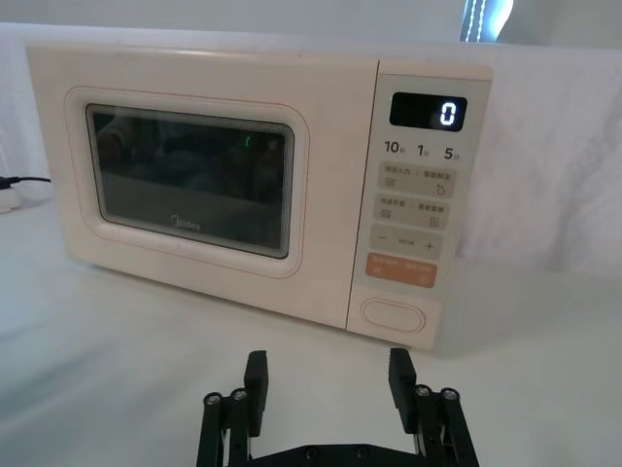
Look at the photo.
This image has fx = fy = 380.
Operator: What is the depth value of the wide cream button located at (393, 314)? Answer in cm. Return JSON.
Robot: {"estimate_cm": 34.2}
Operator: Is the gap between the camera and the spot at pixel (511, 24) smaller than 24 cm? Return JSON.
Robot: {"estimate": false}
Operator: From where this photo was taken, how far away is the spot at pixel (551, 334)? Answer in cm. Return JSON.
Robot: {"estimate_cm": 40.6}
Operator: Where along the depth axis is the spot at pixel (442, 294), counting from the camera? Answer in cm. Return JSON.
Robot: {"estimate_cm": 32.2}
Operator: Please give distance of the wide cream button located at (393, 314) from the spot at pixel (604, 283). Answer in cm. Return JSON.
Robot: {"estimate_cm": 38.6}
